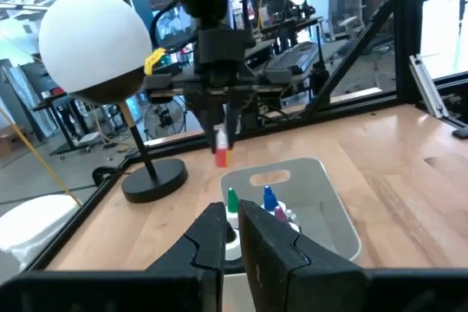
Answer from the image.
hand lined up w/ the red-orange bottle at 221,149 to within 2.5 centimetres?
No.
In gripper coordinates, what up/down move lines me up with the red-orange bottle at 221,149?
5.1 centimetres down.
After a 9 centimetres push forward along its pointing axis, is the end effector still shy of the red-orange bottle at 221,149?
Yes.
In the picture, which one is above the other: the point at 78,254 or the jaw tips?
The jaw tips.
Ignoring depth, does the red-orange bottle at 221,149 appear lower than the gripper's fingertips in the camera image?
No.
